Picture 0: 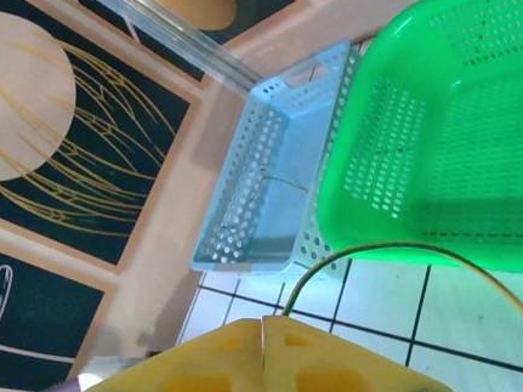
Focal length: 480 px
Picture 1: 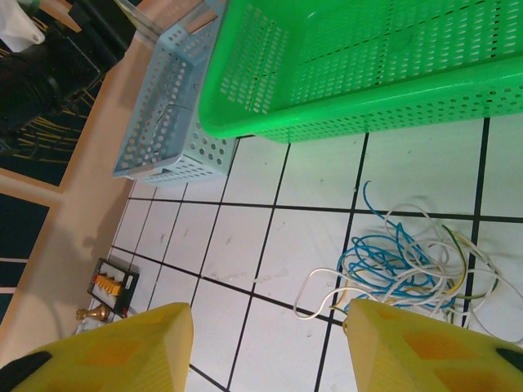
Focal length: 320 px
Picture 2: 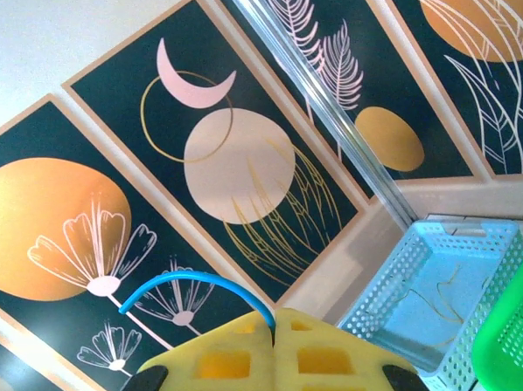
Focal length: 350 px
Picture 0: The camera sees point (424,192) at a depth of 479 mm.
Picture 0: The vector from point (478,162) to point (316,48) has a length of 389 mm.
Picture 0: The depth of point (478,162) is 446 mm.
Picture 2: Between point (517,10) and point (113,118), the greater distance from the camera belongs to point (113,118).
